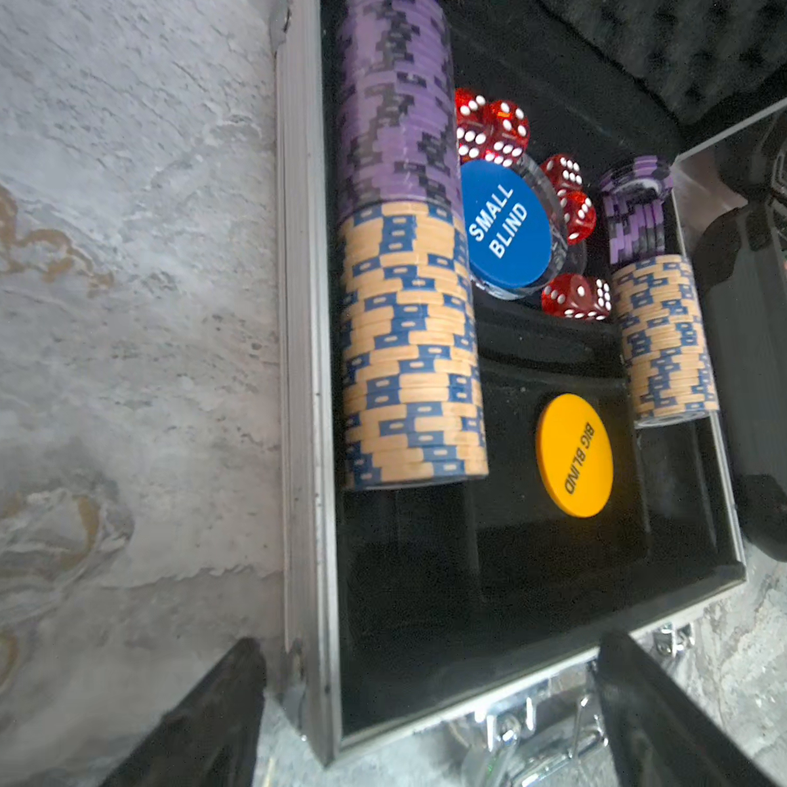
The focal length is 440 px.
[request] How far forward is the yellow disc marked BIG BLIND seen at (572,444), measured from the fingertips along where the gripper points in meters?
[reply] 0.093 m
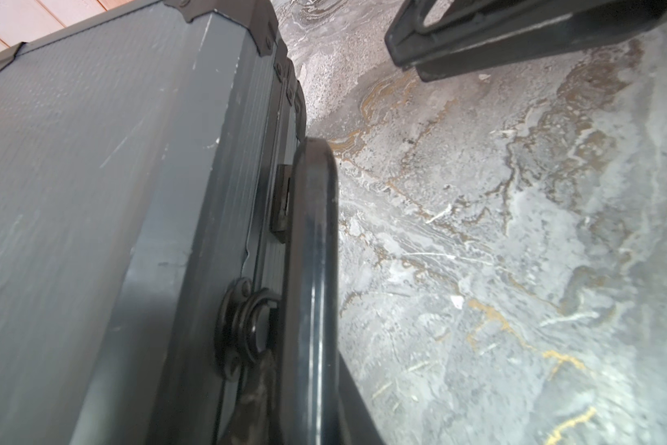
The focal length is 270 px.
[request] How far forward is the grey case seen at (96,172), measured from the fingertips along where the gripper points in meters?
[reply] 0.026 m
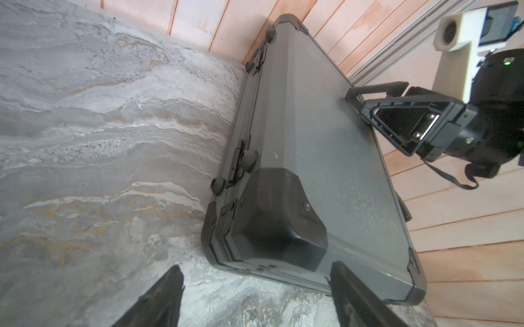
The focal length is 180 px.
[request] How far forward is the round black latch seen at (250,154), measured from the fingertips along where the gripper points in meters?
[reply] 0.056 m
